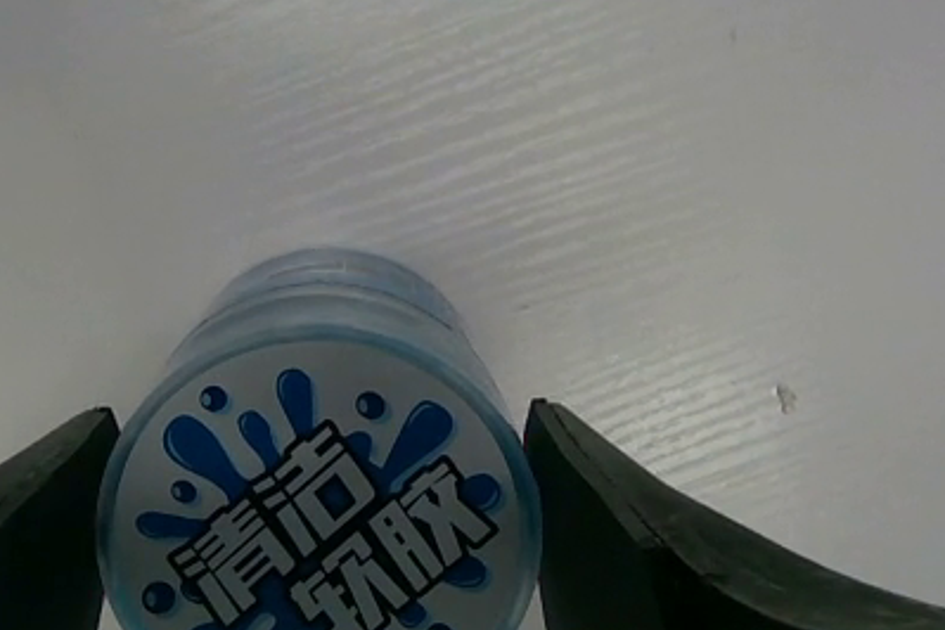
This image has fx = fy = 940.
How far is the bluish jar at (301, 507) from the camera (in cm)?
13.2
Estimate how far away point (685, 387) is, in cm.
20.0
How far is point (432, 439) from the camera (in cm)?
12.6
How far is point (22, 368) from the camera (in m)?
0.20
